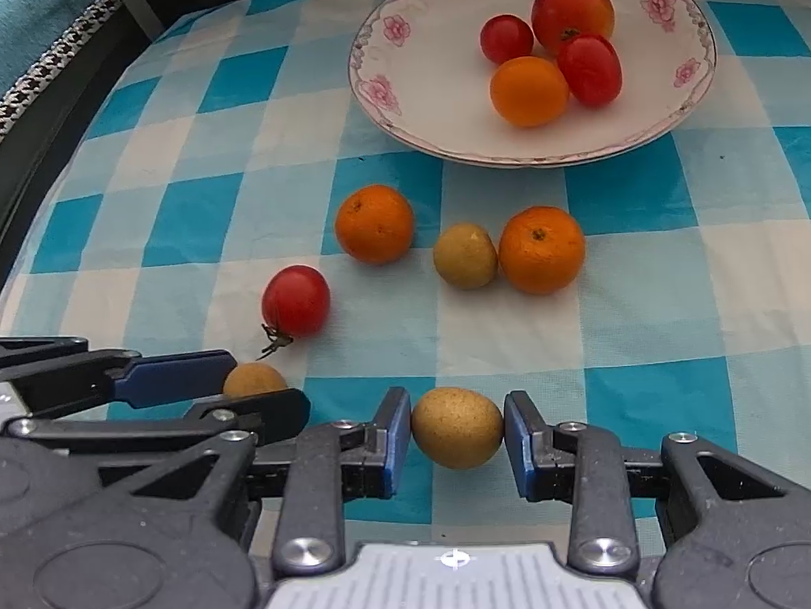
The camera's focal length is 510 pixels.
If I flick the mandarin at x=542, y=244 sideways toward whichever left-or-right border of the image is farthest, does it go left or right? left
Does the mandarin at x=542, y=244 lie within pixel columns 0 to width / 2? no
